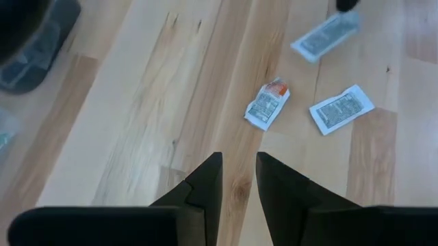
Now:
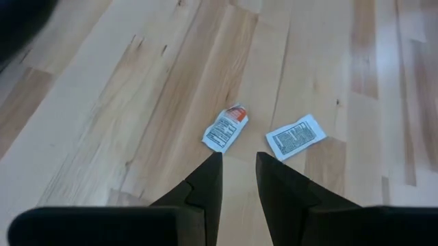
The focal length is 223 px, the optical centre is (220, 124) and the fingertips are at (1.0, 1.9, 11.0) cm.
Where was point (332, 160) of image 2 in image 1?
[381, 132]
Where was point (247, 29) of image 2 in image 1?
out of view
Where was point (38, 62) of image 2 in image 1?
[83, 48]
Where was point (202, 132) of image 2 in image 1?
[244, 108]
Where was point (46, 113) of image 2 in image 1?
[97, 98]
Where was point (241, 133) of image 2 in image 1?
[284, 108]
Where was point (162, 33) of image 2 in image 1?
[196, 7]
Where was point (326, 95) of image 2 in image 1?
[375, 63]
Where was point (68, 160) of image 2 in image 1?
[120, 142]
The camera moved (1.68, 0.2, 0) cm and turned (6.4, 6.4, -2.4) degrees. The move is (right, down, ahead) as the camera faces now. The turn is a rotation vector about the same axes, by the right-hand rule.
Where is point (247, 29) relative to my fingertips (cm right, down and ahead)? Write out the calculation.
In image 1: out of view, so can't triangulate
Depth ≈ 28.5 cm
Right of the camera ≈ 3.5 cm
Down from the camera ≈ -12.3 cm
From the fingertips = (right, down, depth) - fingertips = (3.5, -12.3, 28.5) - (1.0, 1.9, 11.0) = (2.5, -14.2, 17.5) cm
If I closed now, would that point be between the fingertips? no
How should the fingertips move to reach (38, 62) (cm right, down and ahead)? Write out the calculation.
In image 1: (83, 48)
Lens distortion: small
Corrected for the turn = (83, 48) rotated by (-6.4, -6.4, 2.4) degrees = (55, 64)
Parallax in x = 55 - 38 = 17 px
Pixels from centre = 55 - 220 = -165 px
Depth = (focal length · move right - pixels from centre · move ahead) / parallax = (223 · 1.68 - (-165) · 0) / 17 = (374.64 - 0) / 17 = 374.64 / 17 = 22.0 cm
Right of the camera ≈ -18.2 cm
Down from the camera ≈ -6.3 cm
From the fingertips = (right, down, depth) - fingertips = (-18.2, -6.3, 22.0) - (1.0, 1.9, 11.0) = (-19.2, -8.2, 11.0) cm
If I closed now, would that point be between the fingertips? no
